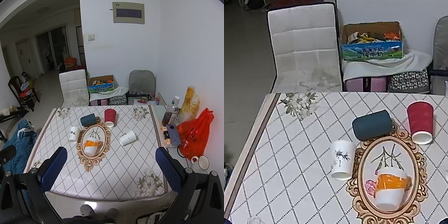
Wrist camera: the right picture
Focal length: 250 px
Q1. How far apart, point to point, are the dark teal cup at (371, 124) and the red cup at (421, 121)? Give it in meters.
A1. about 0.144m

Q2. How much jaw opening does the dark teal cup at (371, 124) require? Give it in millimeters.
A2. about 74mm

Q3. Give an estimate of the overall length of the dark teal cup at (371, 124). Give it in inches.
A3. about 4.7in

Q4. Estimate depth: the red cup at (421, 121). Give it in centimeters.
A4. about 67.0cm

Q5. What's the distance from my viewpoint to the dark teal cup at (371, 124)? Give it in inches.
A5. about 27.0in

